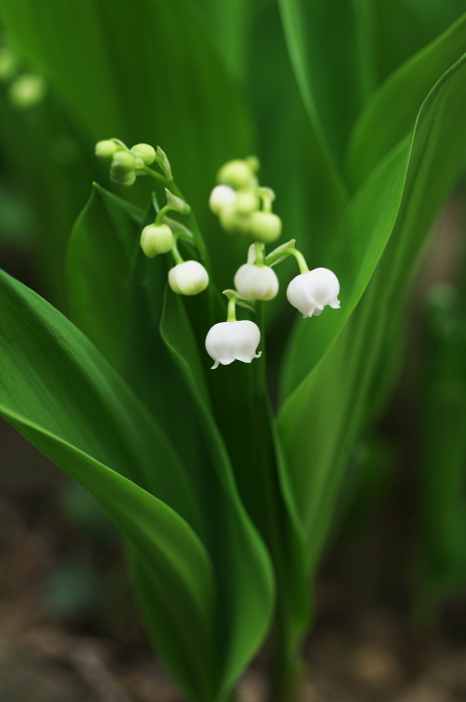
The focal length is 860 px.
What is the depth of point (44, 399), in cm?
13.1
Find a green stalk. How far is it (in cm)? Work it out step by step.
Pixel: (187, 217)
Endpoints: (147, 165), (210, 274)
Span in pixels = √((210 - 147)² + (274 - 165)²) = 126 px
Real span ≈ 1.8 cm
Distance = focal length × real span / span in pixels = 860 × 1.8 / 126 = 12.3 cm
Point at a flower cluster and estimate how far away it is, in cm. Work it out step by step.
Pixel: (238, 221)
Endpoints: (113, 138), (304, 315)
Span in pixels = √((304 - 113)² + (315 - 138)²) = 260 px
Real span ≈ 3.6 cm
Distance = focal length × real span / span in pixels = 860 × 3.6 / 260 = 11.9 cm
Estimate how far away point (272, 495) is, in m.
0.15
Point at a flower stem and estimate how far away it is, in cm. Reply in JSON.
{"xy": [290, 253], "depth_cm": 12.3}
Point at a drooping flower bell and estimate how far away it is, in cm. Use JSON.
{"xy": [233, 342], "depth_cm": 12.0}
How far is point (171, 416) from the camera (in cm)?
15.6
